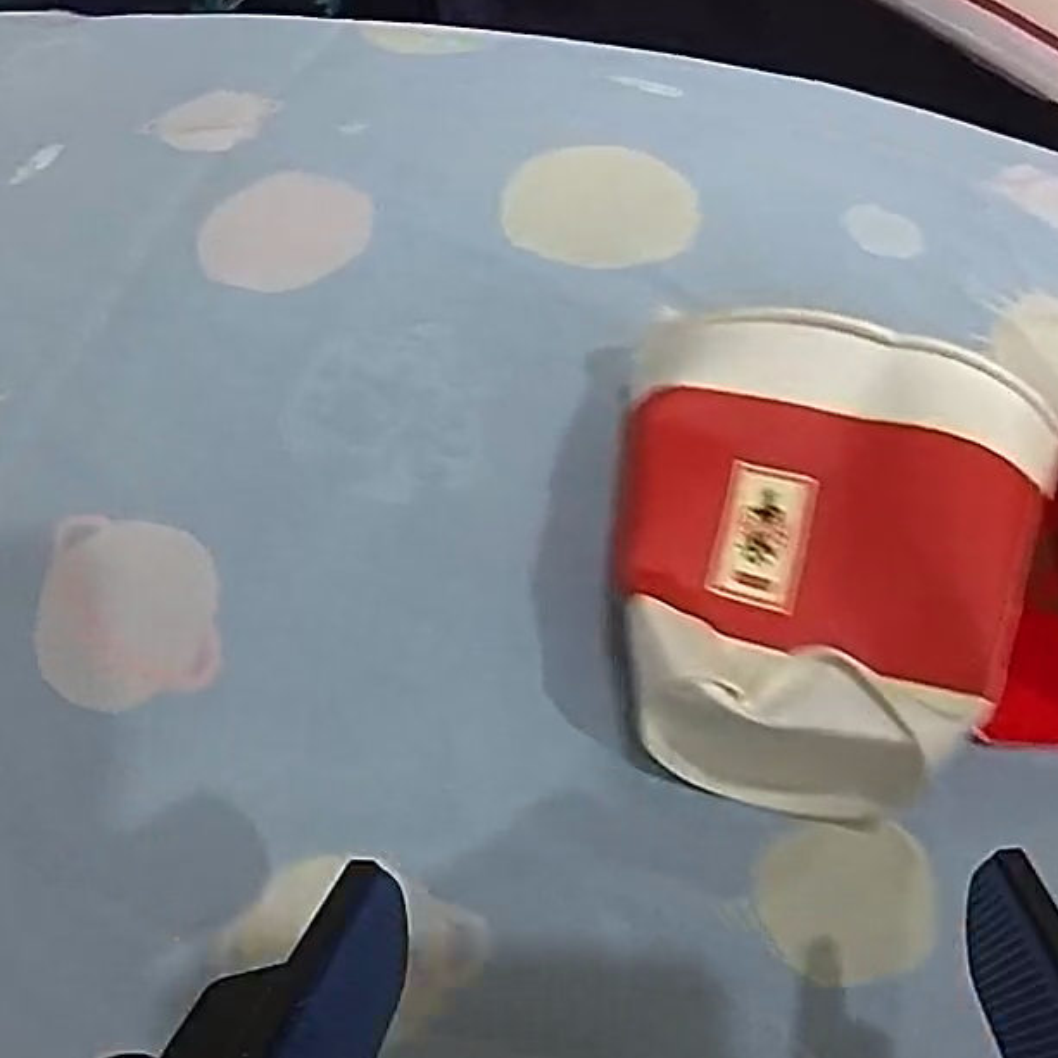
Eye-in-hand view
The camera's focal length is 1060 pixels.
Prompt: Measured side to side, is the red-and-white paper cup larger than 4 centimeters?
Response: Yes.

